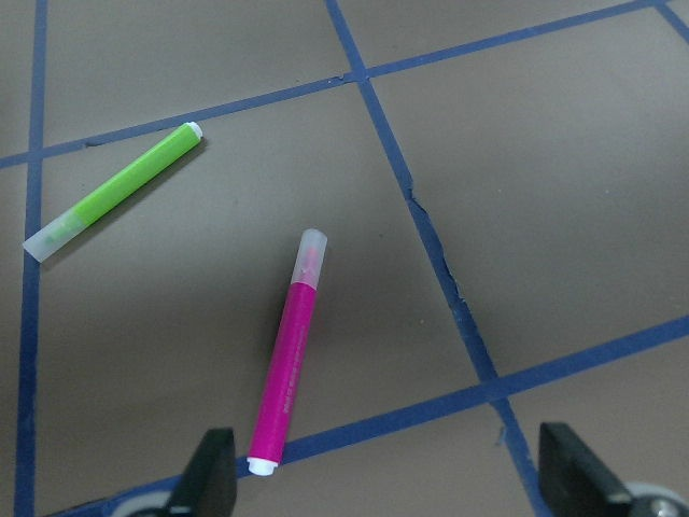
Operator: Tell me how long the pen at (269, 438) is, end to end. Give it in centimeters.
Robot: 13.4 cm.
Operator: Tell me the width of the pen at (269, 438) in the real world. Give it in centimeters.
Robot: 1.6 cm.
